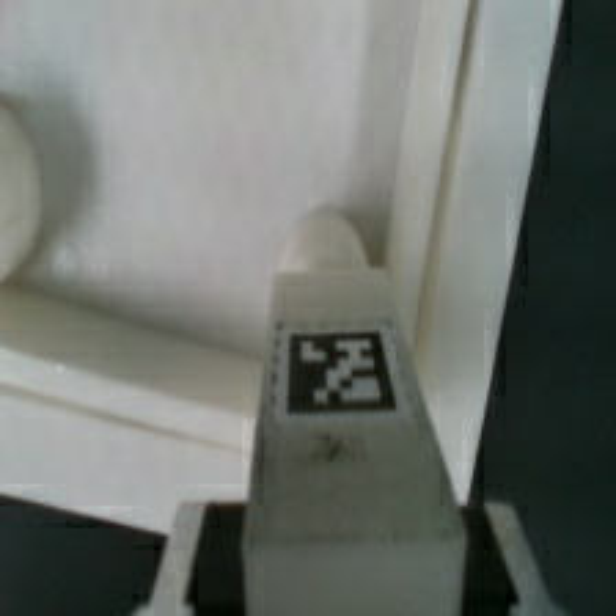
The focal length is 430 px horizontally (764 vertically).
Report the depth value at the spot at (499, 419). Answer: around 16.8 cm
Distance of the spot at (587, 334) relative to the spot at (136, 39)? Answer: around 16.9 cm
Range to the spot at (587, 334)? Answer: around 16.3 cm
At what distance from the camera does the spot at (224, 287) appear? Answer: around 15.4 cm
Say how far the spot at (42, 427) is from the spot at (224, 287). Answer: around 6.1 cm
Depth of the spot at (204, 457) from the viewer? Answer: around 13.9 cm
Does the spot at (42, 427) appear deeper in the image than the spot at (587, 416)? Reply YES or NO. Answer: NO
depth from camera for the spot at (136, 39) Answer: around 13.8 cm
